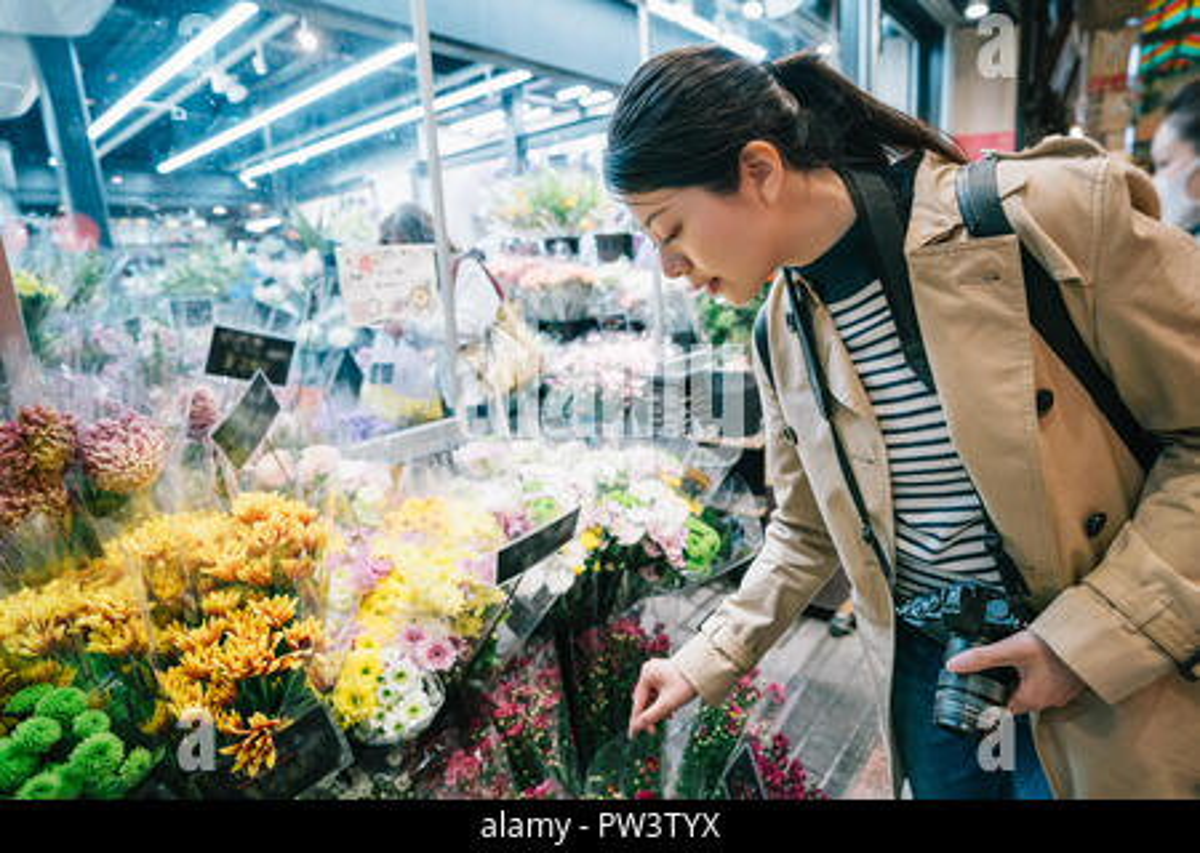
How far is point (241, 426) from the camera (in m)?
1.04
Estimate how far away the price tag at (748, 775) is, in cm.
127.1
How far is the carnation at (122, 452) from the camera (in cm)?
88.6
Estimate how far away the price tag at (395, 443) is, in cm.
180.9
